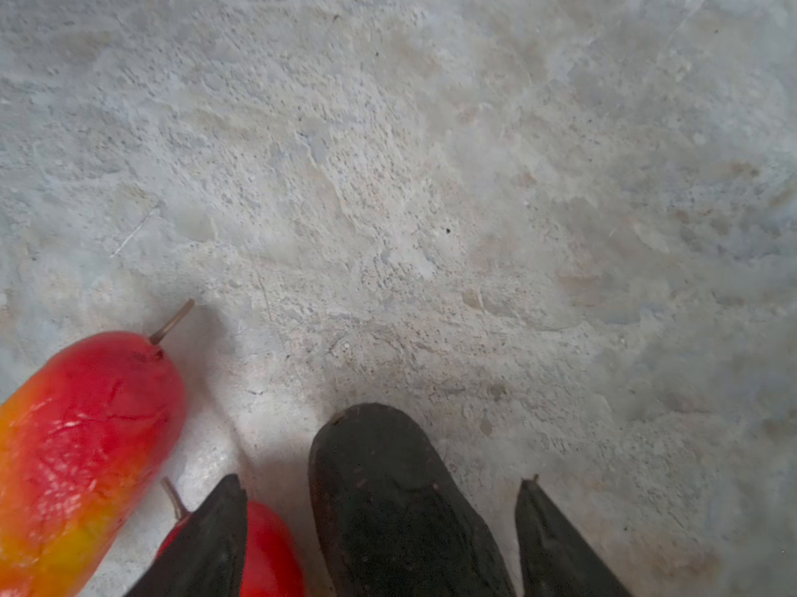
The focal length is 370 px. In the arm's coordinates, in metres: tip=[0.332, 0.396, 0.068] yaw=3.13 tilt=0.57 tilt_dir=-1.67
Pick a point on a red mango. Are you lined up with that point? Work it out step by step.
Red mango: pixel (69, 452)
Spot straight below the gripper: (393, 481)
Gap right in the picture ≈ -0.087 m
Gap up in the picture ≈ 0.007 m
Picture right, in the arm's axes = (cos(yaw), sin(yaw)) = (cos(3.13), sin(3.13)) = (-1.000, 0.012)
Picture up, in the arm's axes = (-sin(yaw), cos(yaw)) = (-0.012, -1.000)
Move = gap right · picture right + gap up · picture up = -0.087 · (-1.000, 0.012) + 0.007 · (-0.012, -1.000) = (0.087, -0.008) m
New position = tip + move = (0.332, 0.396) + (0.087, -0.008) = (0.419, 0.388) m
Distance to move = √(0.087² + (-0.008)²) = 0.087 m
Lined up (within 0.02 m)? 0.087 ≥ 0.02, so no
